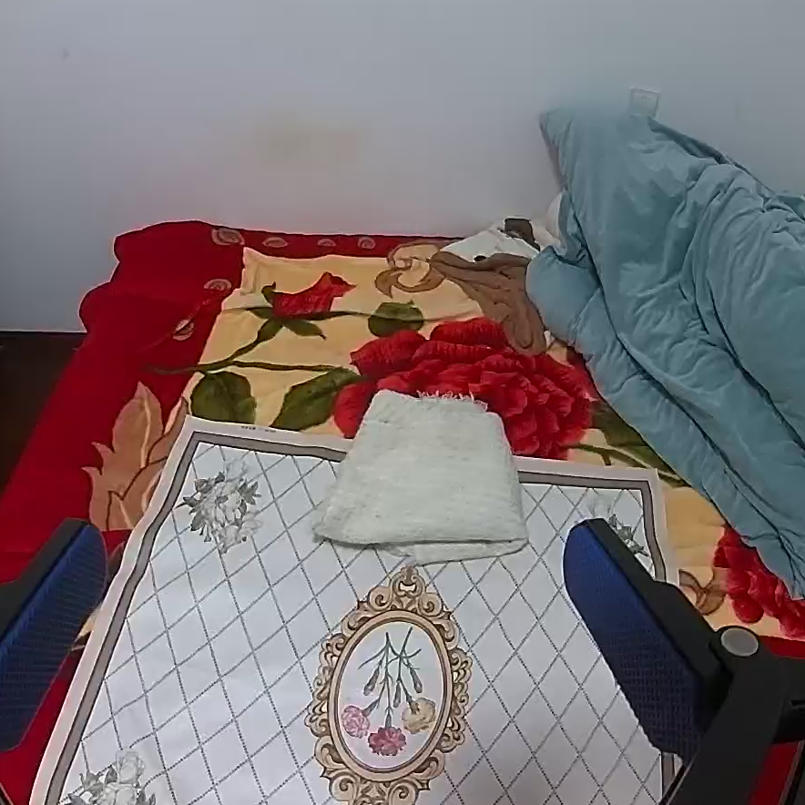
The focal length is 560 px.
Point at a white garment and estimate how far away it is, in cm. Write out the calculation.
Location: (425, 487)
Edges: (346, 456), (521, 500)
Size in pixels = √((521 - 346)² + (500 - 456)²) = 180 px
Physical size ≈ 26.9 cm
Distance from the camera = focal length × physical size / size in pixels = 560 × 26.9 / 180 = 83.7 cm
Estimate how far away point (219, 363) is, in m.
1.064
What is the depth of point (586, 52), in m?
0.988
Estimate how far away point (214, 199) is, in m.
1.363
